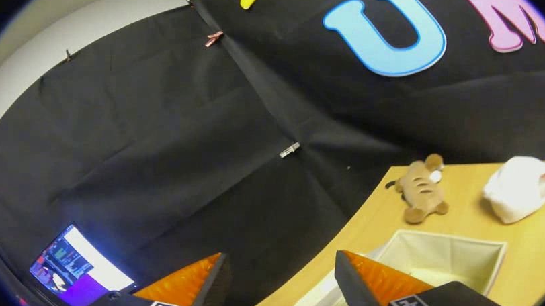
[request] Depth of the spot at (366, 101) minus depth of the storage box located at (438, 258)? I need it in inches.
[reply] ~18.4 in
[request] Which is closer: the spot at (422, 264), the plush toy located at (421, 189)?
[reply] the spot at (422, 264)
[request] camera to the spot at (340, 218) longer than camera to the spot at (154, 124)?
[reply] yep
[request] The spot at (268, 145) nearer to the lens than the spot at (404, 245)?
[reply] nope
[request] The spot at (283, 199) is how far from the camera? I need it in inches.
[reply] ~36.9 in
